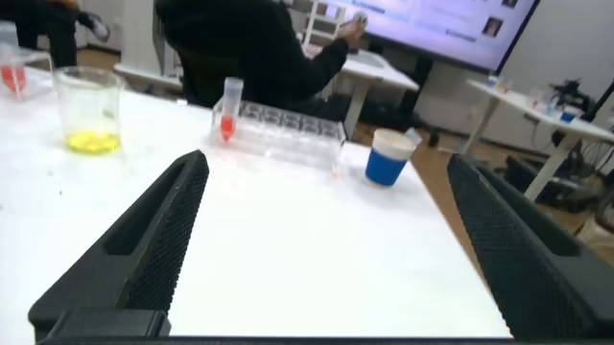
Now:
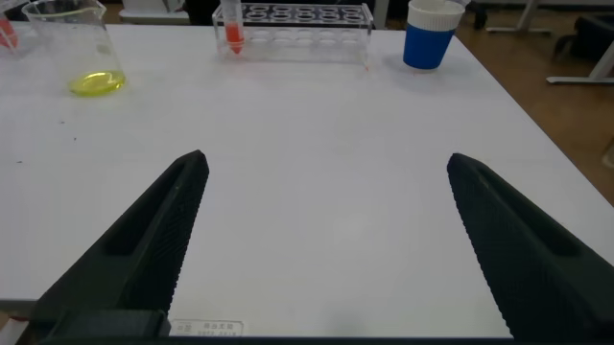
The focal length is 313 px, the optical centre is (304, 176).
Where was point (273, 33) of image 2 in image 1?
[261, 130]
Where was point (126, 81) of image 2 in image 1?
[120, 145]
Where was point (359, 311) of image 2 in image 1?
out of view
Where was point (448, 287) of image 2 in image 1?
out of view
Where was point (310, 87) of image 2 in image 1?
[285, 183]
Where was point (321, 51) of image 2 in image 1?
[299, 153]
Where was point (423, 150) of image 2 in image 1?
[372, 257]
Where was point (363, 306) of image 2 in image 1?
out of view
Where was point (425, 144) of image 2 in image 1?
[374, 252]
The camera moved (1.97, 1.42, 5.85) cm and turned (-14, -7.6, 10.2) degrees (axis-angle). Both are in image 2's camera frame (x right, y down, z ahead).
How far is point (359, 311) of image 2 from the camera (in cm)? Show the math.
In image 1: out of view, so can't triangulate
Depth: about 22.3 cm
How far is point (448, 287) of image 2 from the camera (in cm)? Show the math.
In image 1: out of view, so can't triangulate
Depth: about 23.7 cm
